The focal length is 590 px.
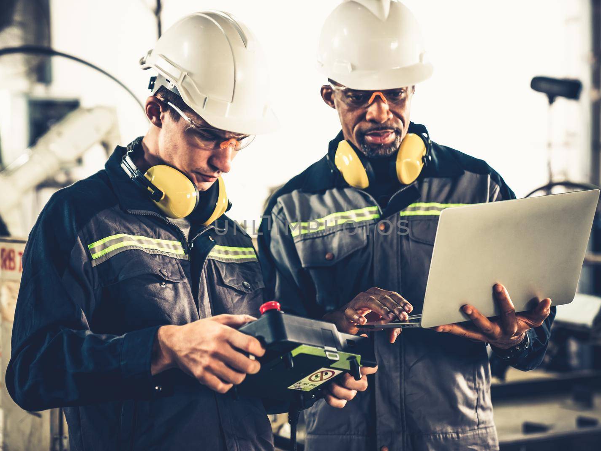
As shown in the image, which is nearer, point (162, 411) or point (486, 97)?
point (162, 411)

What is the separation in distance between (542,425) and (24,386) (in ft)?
11.1

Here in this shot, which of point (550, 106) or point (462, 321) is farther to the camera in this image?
point (550, 106)

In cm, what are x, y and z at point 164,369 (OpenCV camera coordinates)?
(-25, 27, 110)

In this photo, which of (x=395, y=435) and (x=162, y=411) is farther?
(x=395, y=435)

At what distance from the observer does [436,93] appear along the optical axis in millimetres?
4997

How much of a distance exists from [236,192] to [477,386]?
3.04 meters

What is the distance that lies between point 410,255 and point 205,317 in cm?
66

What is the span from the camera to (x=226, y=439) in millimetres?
1238

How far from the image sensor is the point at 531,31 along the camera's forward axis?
574cm

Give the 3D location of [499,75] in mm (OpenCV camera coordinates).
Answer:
(1874, -1409, 5473)

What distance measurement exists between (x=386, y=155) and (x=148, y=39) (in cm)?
317

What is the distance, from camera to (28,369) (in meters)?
1.08

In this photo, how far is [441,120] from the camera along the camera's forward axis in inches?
196

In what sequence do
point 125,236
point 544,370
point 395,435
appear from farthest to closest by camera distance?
point 544,370, point 395,435, point 125,236

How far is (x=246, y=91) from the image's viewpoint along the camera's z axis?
142 cm

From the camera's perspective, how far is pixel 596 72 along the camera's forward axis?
5988 millimetres

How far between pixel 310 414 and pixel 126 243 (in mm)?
798

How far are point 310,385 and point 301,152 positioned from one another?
138 inches

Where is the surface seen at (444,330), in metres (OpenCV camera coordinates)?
(0.35, 0.26, 1.43)

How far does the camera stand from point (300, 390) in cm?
126

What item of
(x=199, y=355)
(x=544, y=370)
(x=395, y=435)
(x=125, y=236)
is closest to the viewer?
(x=199, y=355)

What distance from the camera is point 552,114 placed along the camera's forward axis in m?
5.93
